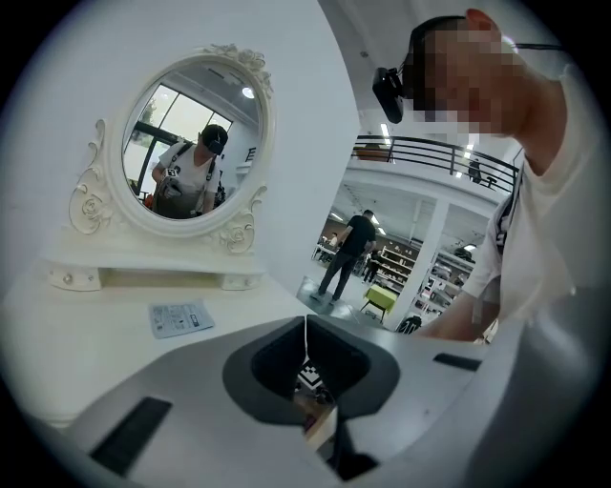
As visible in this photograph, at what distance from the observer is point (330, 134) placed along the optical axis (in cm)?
73.5

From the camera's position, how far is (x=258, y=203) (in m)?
0.57

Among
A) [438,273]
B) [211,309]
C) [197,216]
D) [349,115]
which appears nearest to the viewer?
[211,309]

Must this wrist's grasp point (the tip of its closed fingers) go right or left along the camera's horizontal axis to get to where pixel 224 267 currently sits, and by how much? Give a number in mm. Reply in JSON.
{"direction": "left", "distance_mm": 282}

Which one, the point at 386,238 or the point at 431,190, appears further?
the point at 386,238

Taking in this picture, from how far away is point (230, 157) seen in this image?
45.4cm

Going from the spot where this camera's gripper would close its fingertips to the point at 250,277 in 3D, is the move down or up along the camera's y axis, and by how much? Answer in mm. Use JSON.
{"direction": "down", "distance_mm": 73}

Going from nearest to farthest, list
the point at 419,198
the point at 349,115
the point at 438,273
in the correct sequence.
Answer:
the point at 349,115
the point at 438,273
the point at 419,198

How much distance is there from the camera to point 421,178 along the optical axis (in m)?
1.94

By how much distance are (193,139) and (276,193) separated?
1.273 feet

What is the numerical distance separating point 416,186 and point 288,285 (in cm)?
261.6

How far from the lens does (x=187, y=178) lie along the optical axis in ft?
1.25

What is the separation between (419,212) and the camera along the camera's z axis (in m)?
2.78

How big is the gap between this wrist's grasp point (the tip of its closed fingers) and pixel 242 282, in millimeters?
476

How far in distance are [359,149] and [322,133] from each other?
9.045ft

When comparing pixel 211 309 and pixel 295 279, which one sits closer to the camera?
pixel 211 309

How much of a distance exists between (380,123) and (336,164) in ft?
12.23

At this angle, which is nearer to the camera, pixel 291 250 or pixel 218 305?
pixel 218 305

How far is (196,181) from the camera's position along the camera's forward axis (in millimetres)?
404

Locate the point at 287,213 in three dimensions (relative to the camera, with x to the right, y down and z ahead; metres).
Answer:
(-0.090, -0.162, 0.733)

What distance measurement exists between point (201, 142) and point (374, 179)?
284.2cm

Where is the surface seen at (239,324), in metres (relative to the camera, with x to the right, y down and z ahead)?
(-0.187, 0.225, 0.358)

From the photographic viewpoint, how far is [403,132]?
2761 mm

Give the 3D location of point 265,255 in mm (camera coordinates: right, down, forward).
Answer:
(-199, 55, 715)

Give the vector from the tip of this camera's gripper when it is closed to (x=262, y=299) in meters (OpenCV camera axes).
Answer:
(-0.174, 0.158, 0.415)

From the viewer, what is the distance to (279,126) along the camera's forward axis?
0.48 m

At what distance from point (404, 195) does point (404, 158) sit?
797mm
